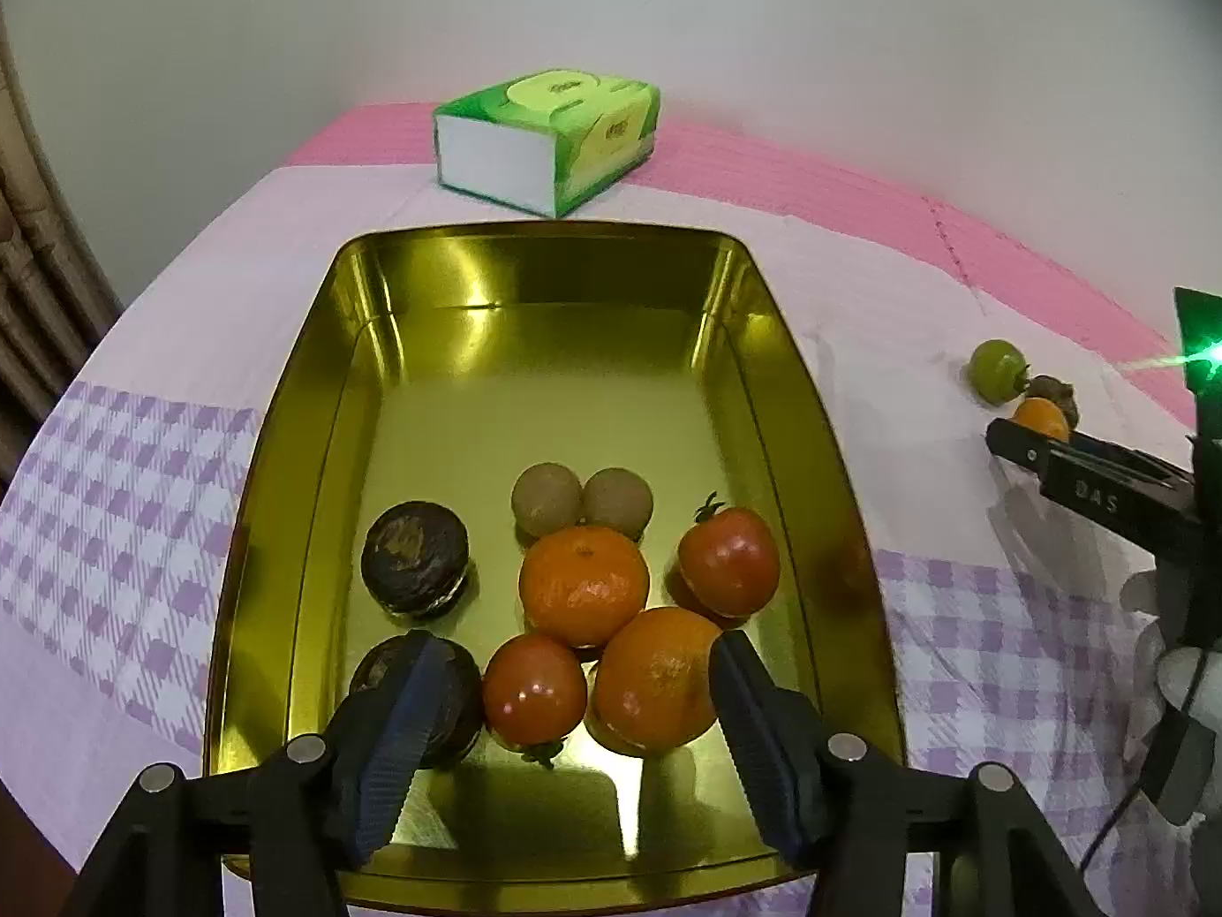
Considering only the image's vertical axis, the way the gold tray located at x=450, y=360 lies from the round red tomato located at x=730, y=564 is up.
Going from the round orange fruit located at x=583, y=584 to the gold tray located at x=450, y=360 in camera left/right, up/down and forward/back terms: 5.7 centimeters to the left, 8.5 centimeters up and 7.8 centimeters forward.
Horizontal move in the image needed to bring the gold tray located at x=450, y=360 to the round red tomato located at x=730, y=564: right.
